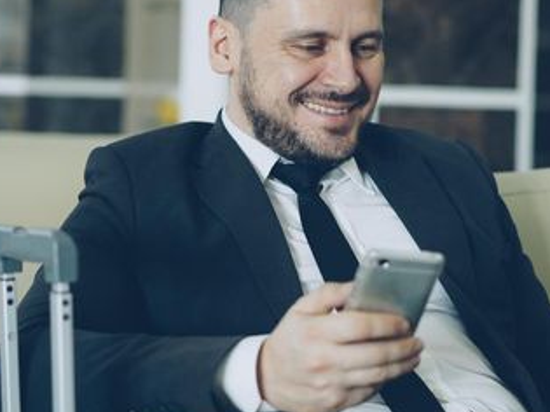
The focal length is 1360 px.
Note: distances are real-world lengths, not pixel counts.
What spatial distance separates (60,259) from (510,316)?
81cm

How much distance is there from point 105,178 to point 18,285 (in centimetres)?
81

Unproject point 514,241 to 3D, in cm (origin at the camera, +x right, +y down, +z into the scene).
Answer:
(37, 6, 209)

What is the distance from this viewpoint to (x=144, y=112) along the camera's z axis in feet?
20.4

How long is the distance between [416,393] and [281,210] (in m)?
0.36

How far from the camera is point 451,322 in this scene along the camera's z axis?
76.5 inches

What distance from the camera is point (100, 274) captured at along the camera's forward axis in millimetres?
1726

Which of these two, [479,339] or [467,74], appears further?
[467,74]

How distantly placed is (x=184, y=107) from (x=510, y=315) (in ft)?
11.7

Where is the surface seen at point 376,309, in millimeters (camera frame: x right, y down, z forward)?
(104, 106, 1392)

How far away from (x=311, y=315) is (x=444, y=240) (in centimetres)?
59

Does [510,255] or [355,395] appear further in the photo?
[510,255]

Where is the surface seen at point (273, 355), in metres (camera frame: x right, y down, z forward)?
(0.00, 0.16, 1.49)

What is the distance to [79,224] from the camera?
178 centimetres

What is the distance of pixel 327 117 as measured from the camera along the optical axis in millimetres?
1876

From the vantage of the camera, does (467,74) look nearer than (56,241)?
No

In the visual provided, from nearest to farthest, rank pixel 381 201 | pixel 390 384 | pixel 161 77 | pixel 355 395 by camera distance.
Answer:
pixel 355 395, pixel 390 384, pixel 381 201, pixel 161 77

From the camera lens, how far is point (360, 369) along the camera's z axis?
4.64ft

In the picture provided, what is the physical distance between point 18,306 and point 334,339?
1.77 feet

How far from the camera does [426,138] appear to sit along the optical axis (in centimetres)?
218

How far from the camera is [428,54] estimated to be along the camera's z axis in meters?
4.72

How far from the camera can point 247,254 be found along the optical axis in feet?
5.93

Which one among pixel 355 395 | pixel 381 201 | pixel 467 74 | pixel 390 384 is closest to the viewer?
pixel 355 395
